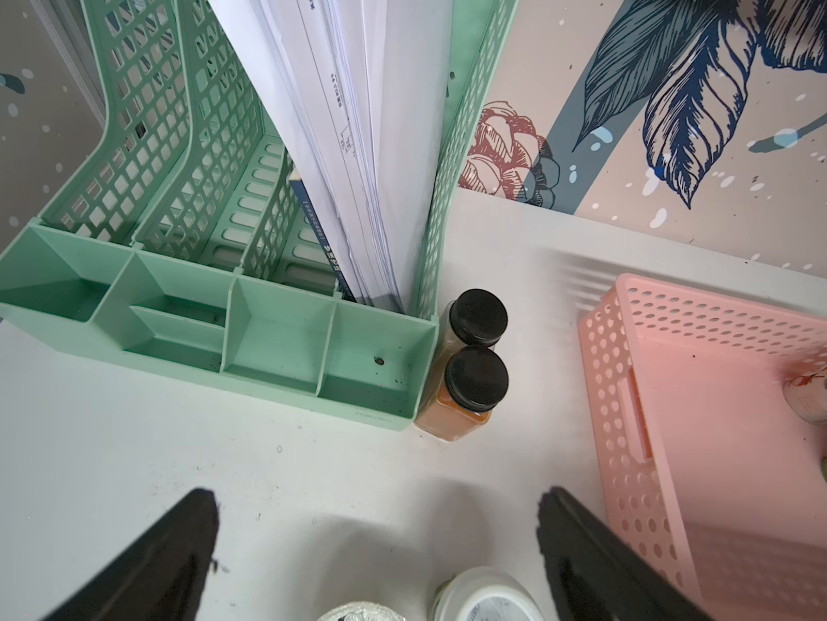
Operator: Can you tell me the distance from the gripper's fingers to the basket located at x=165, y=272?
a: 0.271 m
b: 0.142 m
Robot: a
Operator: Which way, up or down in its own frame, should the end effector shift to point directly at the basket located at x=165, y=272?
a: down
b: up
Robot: a
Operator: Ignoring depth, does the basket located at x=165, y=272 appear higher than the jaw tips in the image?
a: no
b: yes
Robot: b
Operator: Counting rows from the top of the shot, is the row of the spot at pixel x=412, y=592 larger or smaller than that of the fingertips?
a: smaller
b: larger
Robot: b
